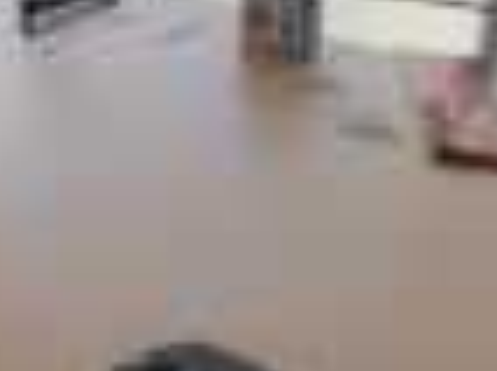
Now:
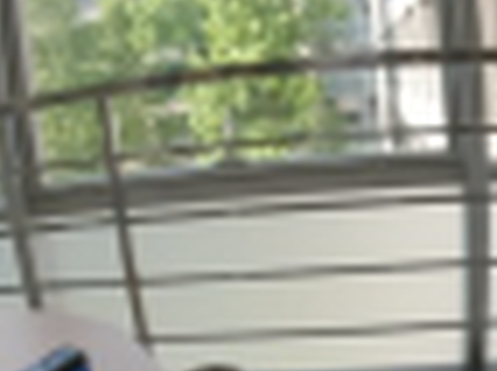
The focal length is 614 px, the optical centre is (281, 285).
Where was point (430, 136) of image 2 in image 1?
out of view
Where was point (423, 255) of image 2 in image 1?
out of view
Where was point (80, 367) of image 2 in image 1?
out of view
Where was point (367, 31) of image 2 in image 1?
out of view
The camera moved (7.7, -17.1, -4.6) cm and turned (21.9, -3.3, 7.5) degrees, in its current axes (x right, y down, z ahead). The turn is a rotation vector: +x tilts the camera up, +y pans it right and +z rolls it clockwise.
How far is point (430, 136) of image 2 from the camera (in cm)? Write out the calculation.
In image 1: out of view, so can't triangulate
Depth ≈ 182.4 cm
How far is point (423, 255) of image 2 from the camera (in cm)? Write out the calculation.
In image 1: out of view, so can't triangulate
Depth ≈ 190.7 cm
